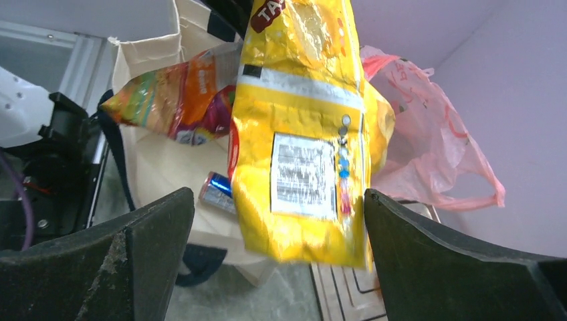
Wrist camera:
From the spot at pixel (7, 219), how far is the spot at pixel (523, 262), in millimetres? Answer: 552 mm
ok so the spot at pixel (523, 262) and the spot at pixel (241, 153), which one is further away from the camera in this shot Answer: the spot at pixel (241, 153)
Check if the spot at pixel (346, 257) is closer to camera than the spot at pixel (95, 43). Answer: yes
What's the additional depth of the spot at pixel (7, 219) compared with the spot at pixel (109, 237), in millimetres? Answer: 311 mm
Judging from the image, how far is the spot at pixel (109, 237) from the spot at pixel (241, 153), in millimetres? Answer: 71 mm
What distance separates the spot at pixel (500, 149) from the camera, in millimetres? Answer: 583 mm
